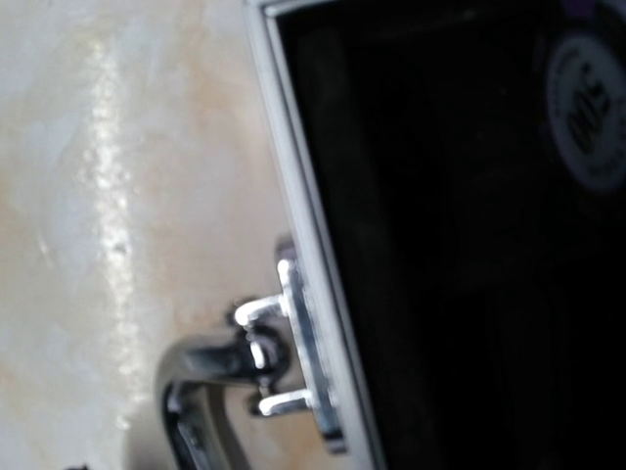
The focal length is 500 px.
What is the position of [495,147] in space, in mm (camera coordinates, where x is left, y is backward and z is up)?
(-33, -85, 16)

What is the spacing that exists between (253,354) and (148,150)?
0.053 m

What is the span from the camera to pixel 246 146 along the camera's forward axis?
104 millimetres

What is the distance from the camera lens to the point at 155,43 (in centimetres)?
10.6

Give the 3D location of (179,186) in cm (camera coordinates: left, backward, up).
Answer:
(2.8, -10.5, 1.0)

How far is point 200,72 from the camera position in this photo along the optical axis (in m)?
0.105

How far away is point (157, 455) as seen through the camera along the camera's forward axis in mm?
104

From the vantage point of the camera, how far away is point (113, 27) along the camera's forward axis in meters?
0.107

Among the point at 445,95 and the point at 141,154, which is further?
the point at 141,154

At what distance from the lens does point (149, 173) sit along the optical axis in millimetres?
105

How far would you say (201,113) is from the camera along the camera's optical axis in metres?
0.105

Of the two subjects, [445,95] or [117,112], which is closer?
[445,95]

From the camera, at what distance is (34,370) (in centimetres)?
10.7

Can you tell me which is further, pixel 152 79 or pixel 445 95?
pixel 152 79

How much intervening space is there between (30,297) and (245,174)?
5.8 centimetres

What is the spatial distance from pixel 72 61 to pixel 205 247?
0.180 ft

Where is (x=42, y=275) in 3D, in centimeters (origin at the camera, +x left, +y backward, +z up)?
(6.1, -10.7, -0.9)

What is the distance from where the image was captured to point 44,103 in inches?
4.23

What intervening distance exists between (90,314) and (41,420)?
30 millimetres

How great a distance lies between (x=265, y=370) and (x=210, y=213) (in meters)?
0.039
